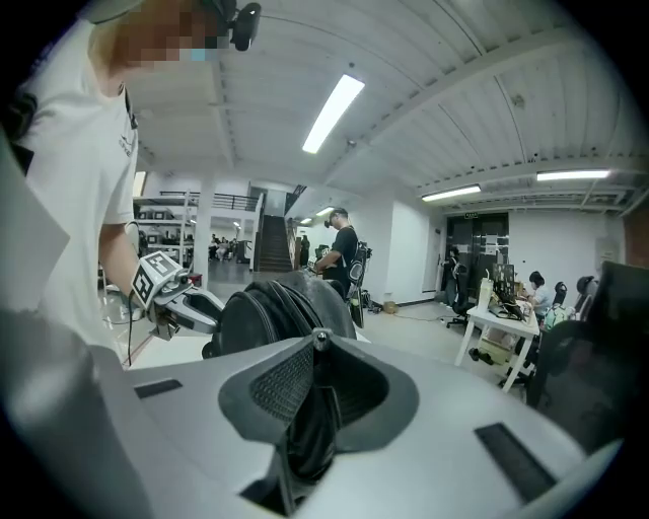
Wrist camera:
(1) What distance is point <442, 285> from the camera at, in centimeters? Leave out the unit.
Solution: 407
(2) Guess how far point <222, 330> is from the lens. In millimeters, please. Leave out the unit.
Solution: 218
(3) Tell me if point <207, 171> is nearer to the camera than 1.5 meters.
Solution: no
